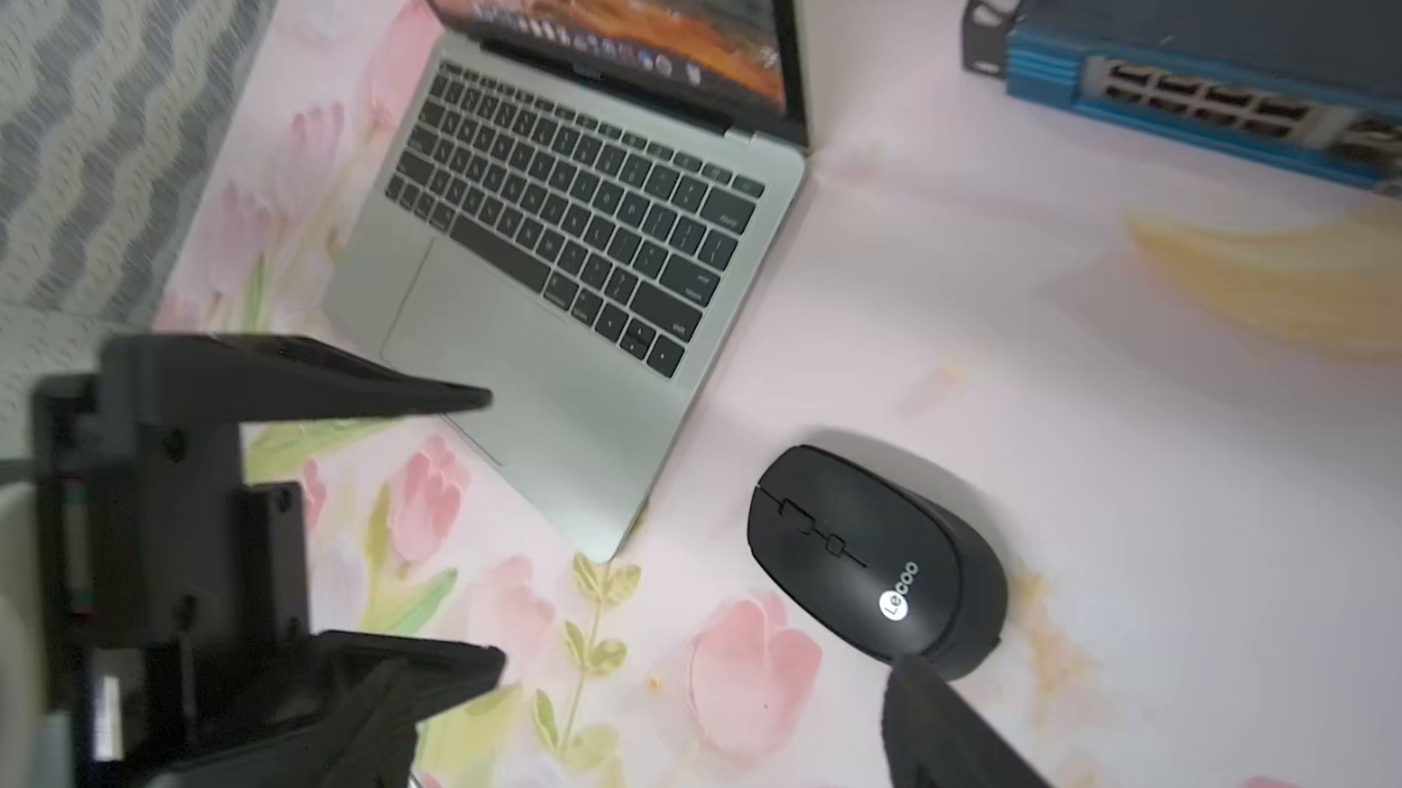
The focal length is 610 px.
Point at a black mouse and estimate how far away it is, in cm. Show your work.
Location: (871, 556)
Edges: (841, 638), (912, 492)
Size in the image = sqrt((912 - 841)**2 + (638 - 492)**2) = 162 px
Actual size ~ 5.8 cm
Distance = focal length * actual size / size in the image = 610 * 5.8 / 162 = 21.8 cm
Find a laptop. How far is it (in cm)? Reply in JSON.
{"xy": [589, 181], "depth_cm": 35.0}
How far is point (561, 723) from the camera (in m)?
0.311
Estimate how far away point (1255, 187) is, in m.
0.212
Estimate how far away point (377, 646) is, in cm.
19.7
